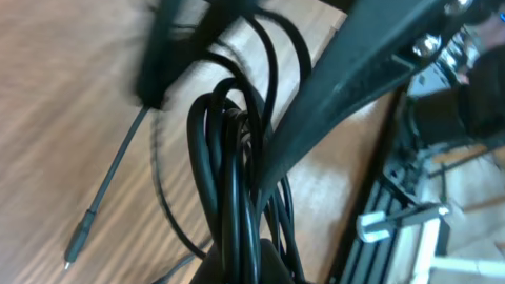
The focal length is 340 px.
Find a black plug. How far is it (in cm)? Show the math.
Pixel: (80, 235)
Opposite edges: (64, 266), (91, 212)
Span in the image = √((91 − 64)² + (266 − 212)²) = 60 px
Real span ≈ 3.8 cm
Distance from the camera = focal length × real span ÷ span in the image = 340 × 3.8 ÷ 60 = 21.5 cm
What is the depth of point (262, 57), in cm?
34.0
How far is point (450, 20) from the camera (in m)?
0.098
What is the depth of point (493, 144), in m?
0.328
